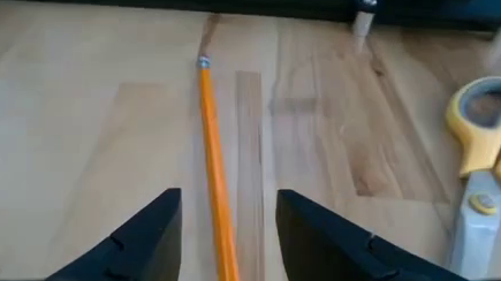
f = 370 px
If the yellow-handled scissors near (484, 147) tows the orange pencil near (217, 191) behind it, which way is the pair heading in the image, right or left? right
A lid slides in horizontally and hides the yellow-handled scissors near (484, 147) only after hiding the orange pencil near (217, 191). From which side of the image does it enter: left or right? left
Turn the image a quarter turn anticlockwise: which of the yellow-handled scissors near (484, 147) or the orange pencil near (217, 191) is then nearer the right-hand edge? the orange pencil
